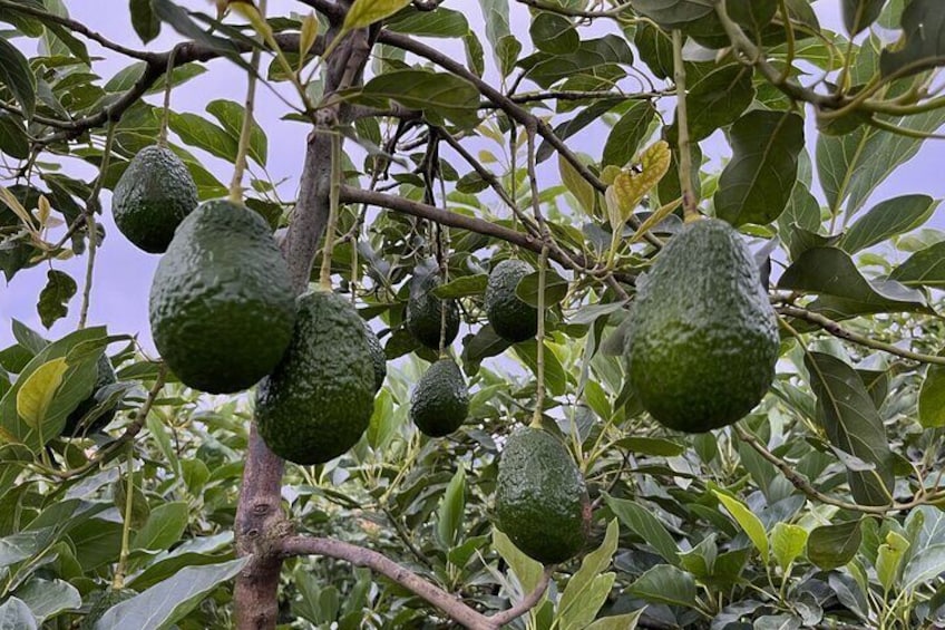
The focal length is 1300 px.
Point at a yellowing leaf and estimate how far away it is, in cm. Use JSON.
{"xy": [747, 522], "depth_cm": 105.4}
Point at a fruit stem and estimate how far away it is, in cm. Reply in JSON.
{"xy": [91, 221], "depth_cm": 96.7}
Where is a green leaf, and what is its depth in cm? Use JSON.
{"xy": [169, 598], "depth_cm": 75.2}
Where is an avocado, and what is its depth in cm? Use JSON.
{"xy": [701, 332], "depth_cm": 67.2}
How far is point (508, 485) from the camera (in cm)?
82.8
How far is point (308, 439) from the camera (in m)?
0.737
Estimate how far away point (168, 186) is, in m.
0.897
